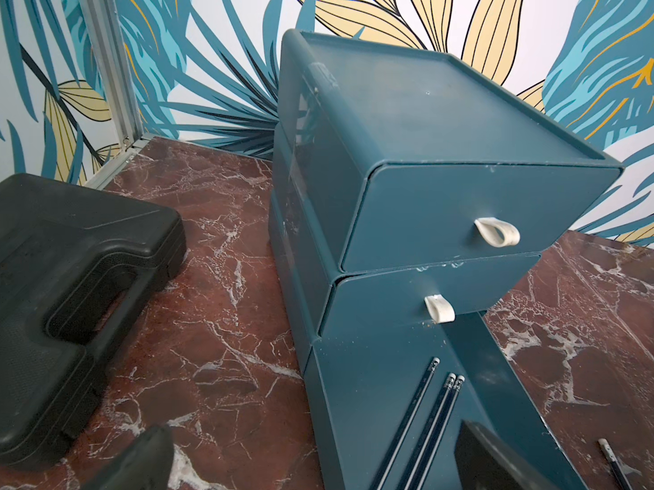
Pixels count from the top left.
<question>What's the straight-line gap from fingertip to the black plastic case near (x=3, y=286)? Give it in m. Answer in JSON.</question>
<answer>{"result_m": 0.287}</answer>
